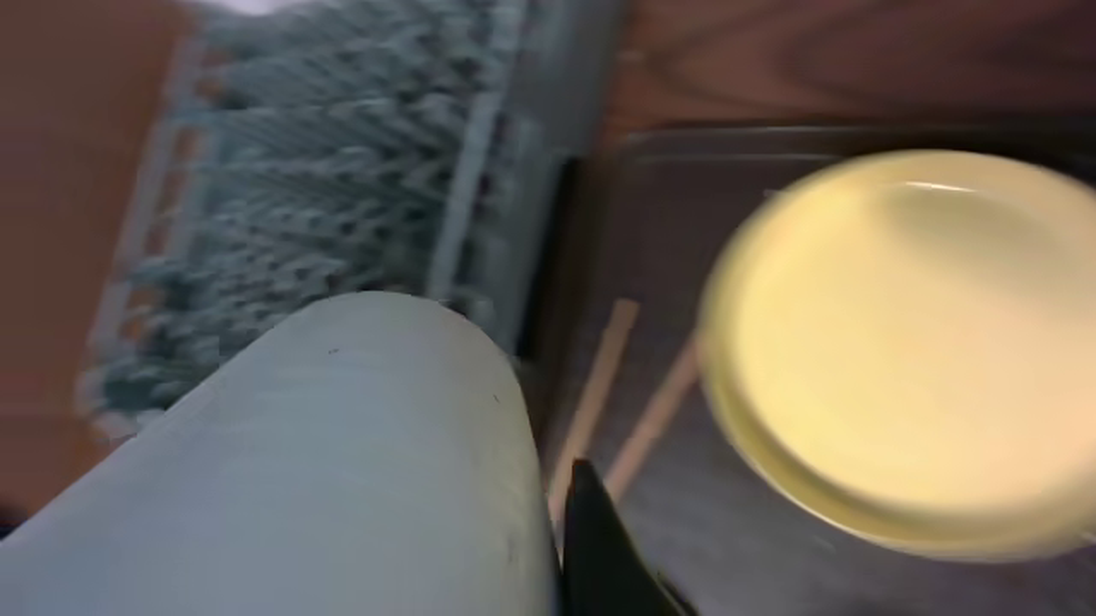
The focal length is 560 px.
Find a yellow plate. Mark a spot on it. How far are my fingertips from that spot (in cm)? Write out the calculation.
Where the fingertips would meet: at (542, 509), depth ≈ 9.5 cm
Yellow plate: at (899, 310), depth ≈ 27.5 cm
Ahead = object depth - fingertip depth = 27.5 - 9.5 = 18.0 cm
Right of the fingertips ≈ 17.8 cm
Down from the fingertips ≈ -3.2 cm
Straight-line distance = sqrt(ahead^2 + right^2 + down^2) = sqrt(18.0^2 + 17.8^2 + (-3.2)^2) = 25.5 cm
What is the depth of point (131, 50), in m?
0.711
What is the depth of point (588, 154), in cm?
40.3
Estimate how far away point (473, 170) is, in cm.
32.8
